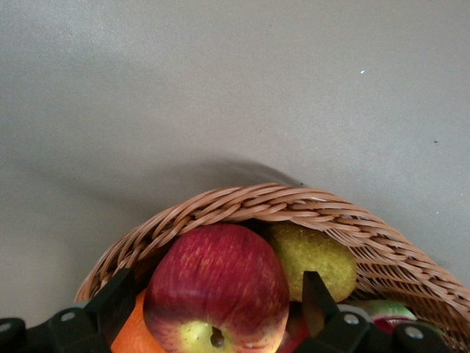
Q1. How far away is the apple near (x=217, y=293) from the hand's fingertips, in centimetres? Leave out the unit.
A1. 4.4

